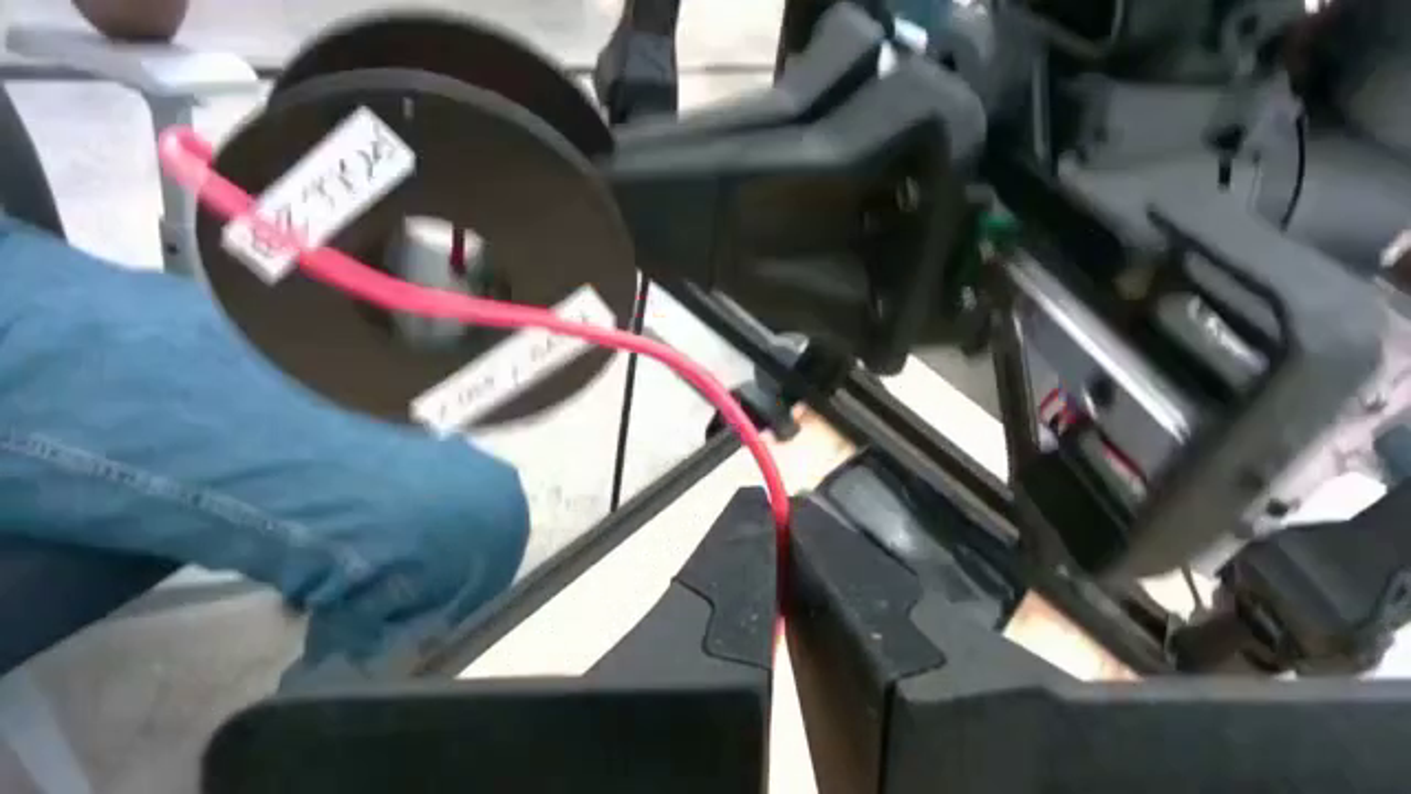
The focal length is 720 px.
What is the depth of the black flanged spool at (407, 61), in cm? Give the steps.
Physical span ≈ 4.5 cm
Edge pixels: (310, 42), (587, 97)
Span in pixels = sqrt((587 - 310)^2 + (97 - 42)^2) = 282 px
Distance from the camera = focal length * physical span / span in pixels = 720 * 4.5 / 282 = 11.5 cm
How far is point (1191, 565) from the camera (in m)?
0.102
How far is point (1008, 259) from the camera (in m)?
0.126
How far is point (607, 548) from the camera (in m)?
0.420
